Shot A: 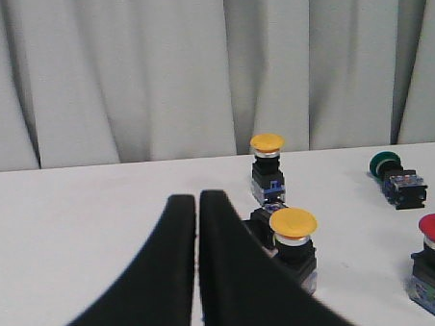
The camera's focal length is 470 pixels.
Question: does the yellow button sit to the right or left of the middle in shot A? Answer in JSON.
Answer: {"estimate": "right"}

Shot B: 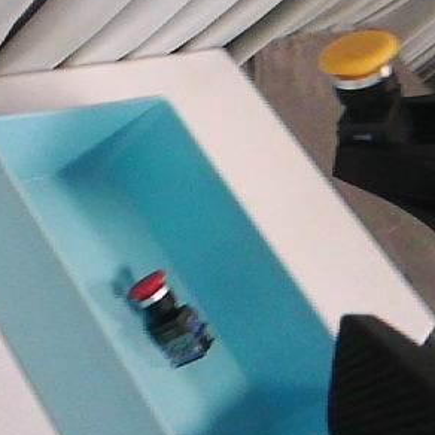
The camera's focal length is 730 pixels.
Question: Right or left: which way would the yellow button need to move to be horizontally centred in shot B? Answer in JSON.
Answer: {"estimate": "left"}

